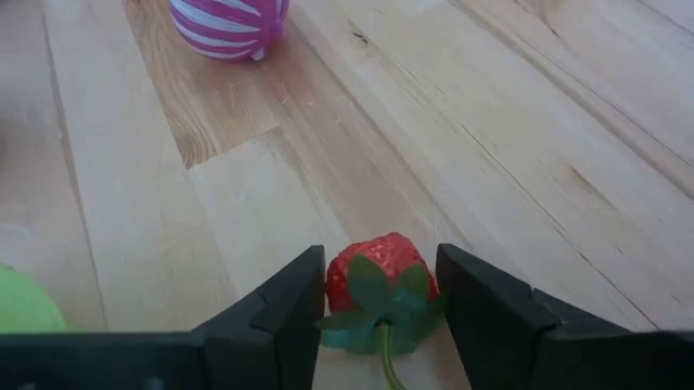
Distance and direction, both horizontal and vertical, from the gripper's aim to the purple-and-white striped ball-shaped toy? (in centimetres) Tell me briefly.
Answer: 6.1 cm left and 7.1 cm up.
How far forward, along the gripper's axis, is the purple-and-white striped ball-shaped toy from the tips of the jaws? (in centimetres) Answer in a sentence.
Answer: It's 6.7 cm.
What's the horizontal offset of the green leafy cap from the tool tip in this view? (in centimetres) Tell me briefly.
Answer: Looks like 0.3 cm left.
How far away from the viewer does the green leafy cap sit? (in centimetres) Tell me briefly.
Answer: Maybe 9.3 cm.
